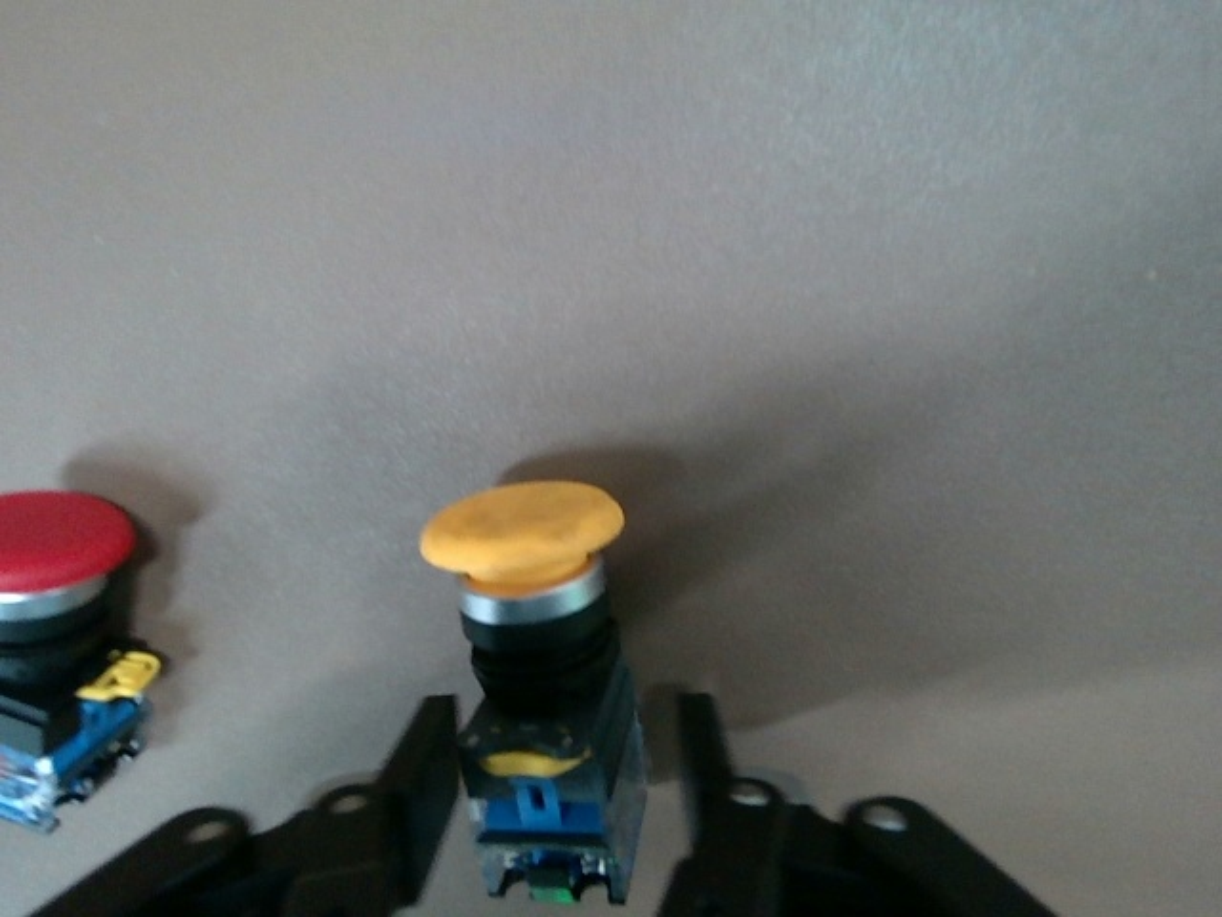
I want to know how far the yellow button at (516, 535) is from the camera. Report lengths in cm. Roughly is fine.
13
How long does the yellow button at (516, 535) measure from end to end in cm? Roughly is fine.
4
